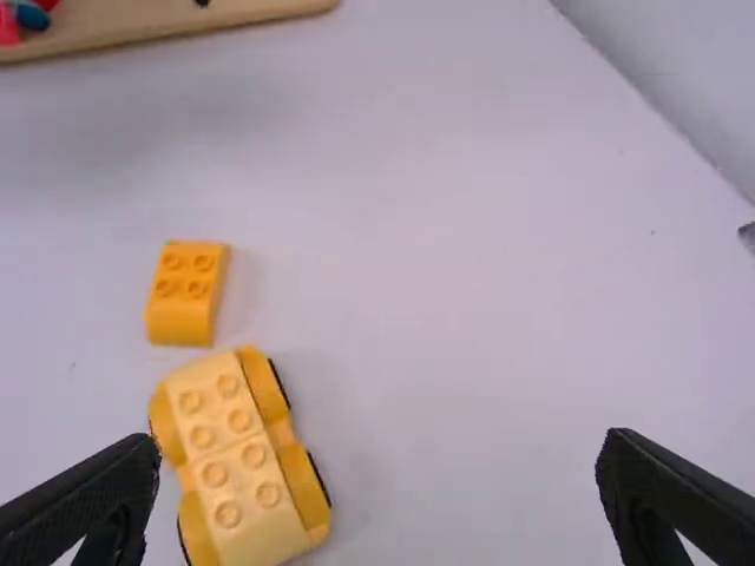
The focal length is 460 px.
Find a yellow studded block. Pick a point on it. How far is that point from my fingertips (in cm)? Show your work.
Where the fingertips would meet: pixel (382, 458), depth: about 9.5 cm
Yellow studded block: pixel (190, 276), depth: about 24.4 cm
Ahead = object depth - fingertip depth = 24.4 - 9.5 = 14.9 cm
Right of the fingertips: about -10.0 cm
Down from the fingertips: about -4.1 cm
Total distance = sqrt(ahead^2 + right^2 + down^2) = sqrt(14.9^2 + (-10.0)^2 + (-4.1)^2) = 18.4 cm
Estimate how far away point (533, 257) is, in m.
0.292
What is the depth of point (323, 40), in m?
0.379
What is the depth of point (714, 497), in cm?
6.4
